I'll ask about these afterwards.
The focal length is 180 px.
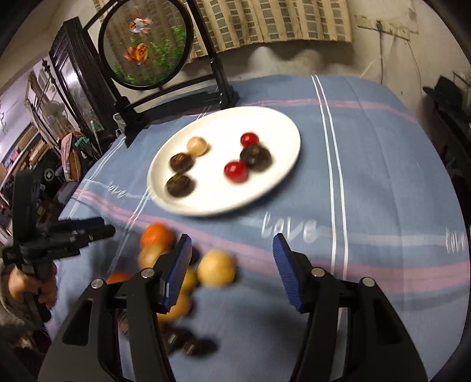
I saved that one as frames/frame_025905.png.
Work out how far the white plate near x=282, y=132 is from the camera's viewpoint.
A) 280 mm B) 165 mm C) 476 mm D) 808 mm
A
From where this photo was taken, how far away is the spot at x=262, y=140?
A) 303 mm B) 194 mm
A
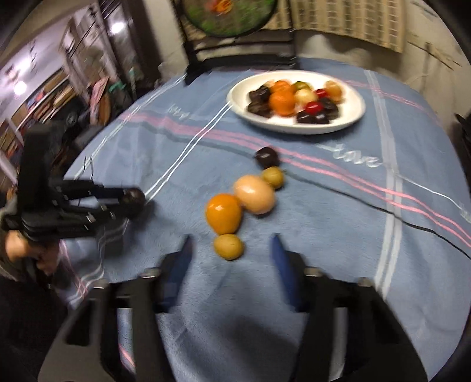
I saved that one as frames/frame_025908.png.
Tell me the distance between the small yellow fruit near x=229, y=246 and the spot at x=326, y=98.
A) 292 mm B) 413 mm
A
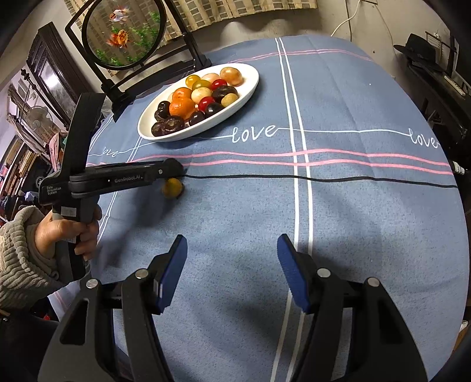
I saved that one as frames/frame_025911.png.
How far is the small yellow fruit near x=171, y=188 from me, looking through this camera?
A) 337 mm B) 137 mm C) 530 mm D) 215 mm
D
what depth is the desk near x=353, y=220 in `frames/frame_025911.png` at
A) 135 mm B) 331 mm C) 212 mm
A
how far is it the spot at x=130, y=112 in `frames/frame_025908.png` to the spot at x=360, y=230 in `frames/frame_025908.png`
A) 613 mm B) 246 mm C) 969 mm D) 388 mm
A
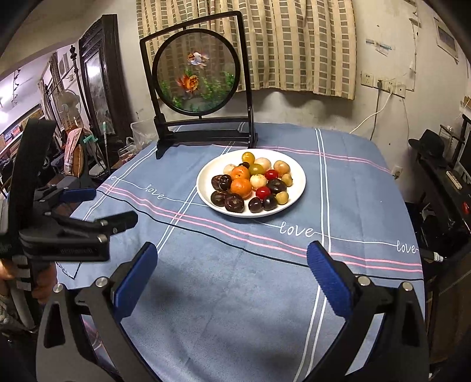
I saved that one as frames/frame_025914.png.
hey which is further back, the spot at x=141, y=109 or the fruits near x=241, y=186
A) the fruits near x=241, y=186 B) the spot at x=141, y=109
B
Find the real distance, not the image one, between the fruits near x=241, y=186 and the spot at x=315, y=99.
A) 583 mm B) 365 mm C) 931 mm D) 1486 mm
C
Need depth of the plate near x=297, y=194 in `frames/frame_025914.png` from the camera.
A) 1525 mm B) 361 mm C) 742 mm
B
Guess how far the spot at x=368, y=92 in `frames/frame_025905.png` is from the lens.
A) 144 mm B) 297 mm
B
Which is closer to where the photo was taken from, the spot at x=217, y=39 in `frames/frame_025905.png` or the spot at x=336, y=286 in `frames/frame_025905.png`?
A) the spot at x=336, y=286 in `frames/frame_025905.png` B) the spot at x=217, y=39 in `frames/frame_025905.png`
A
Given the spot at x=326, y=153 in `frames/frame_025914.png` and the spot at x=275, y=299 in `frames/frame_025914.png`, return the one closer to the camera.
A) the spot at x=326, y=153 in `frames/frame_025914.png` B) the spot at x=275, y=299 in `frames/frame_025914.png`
B
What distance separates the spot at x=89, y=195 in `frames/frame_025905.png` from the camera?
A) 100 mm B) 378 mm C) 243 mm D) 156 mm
B
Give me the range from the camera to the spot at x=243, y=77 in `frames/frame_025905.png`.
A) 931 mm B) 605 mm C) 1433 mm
A
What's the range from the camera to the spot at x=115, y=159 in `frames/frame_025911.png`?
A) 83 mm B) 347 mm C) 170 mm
B
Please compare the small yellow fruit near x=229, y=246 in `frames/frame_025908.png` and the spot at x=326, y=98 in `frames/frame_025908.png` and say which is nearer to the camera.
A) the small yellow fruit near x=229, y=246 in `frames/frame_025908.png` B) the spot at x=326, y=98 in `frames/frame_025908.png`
A
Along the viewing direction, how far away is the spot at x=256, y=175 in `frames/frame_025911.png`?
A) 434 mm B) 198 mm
B
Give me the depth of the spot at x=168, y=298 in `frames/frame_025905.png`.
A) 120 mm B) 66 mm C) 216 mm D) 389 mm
B
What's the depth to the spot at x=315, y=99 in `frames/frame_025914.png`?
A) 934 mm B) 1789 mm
A
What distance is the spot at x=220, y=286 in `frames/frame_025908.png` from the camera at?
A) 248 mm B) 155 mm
B
